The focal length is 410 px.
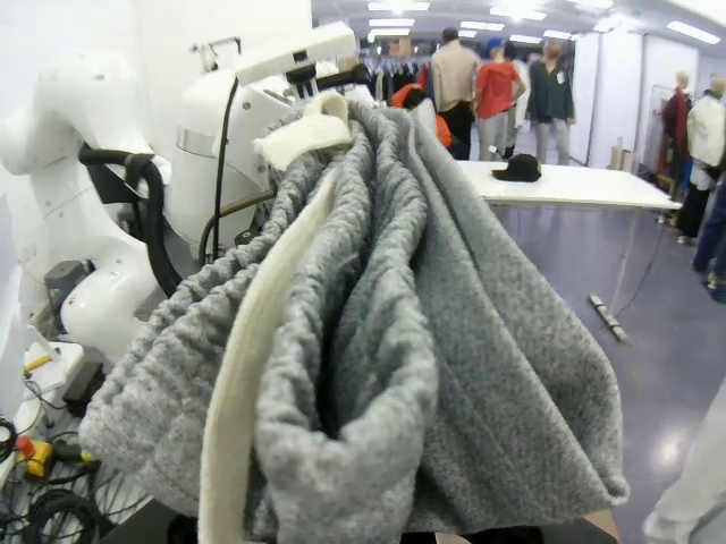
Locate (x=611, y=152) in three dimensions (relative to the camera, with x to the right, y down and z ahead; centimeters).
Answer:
(316.2, -168.4, 437.3)

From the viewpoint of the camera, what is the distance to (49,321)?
231.2 cm

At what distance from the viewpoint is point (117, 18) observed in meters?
2.731

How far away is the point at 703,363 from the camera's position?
176.5cm

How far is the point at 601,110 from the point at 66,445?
632.1 centimetres

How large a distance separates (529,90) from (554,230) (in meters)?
1.526

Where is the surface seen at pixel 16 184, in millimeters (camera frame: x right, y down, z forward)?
(-2436, -708, 2078)

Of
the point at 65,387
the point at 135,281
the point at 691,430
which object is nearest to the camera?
the point at 135,281

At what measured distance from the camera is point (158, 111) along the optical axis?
3498 millimetres

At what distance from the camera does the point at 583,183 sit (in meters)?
1.838

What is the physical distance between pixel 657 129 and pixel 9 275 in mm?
5570

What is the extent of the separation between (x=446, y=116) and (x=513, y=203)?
2608 mm

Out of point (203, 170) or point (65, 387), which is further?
point (65, 387)

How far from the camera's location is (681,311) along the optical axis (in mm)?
2200

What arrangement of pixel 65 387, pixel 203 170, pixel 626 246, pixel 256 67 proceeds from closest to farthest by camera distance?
pixel 256 67 < pixel 203 170 < pixel 65 387 < pixel 626 246

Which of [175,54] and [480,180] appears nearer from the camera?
[480,180]

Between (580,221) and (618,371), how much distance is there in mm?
2146

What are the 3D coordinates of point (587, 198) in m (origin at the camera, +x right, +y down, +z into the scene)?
(0.999, -0.384, 1.623)

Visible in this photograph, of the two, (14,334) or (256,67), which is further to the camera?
(14,334)

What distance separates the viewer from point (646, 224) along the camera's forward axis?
3.441m

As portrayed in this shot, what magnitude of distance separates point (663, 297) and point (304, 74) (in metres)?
3.046

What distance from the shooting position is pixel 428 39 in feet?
17.590

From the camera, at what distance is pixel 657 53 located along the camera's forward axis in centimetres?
345.8
